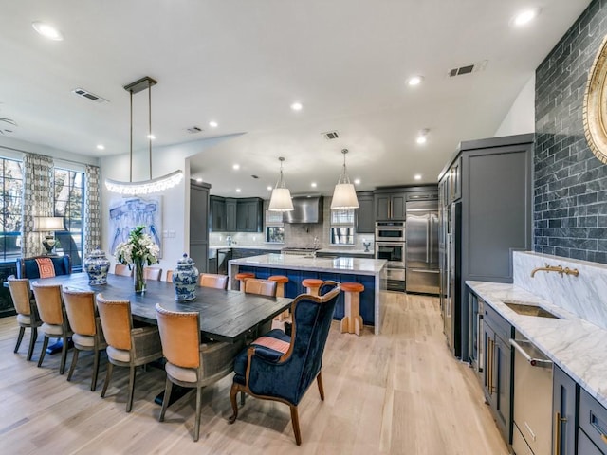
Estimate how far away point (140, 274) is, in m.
2.805
